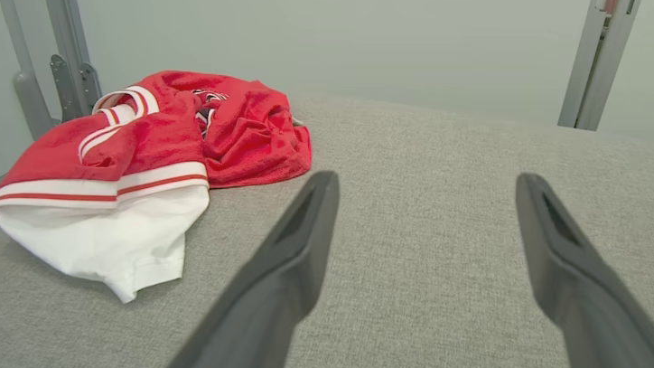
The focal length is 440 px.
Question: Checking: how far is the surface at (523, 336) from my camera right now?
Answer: 0.236 meters

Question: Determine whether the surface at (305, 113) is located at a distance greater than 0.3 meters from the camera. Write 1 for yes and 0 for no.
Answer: 1

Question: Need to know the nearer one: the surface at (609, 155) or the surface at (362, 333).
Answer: the surface at (362, 333)

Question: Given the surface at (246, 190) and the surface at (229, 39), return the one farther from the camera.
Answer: the surface at (229, 39)

